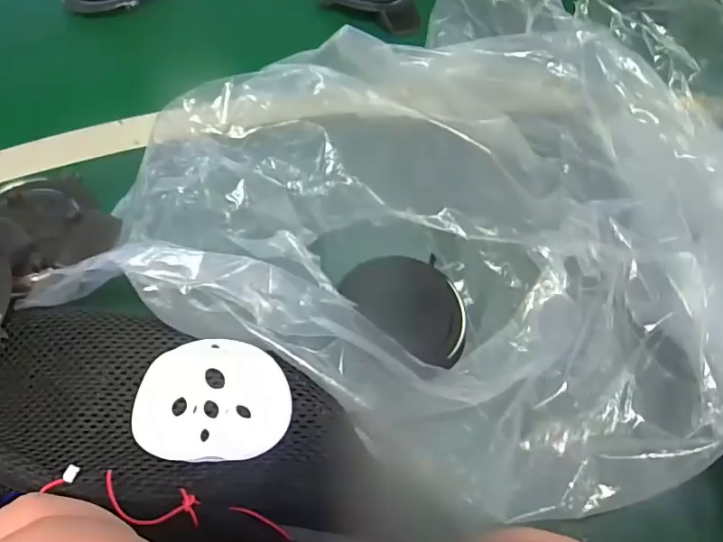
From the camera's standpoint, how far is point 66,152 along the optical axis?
0.316 meters

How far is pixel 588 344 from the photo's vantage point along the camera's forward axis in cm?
29.5

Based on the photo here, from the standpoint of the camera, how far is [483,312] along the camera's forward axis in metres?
0.323

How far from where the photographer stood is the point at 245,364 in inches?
8.91

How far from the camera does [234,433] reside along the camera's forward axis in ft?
0.684

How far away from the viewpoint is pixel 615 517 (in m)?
0.282

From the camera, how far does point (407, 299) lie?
283 millimetres
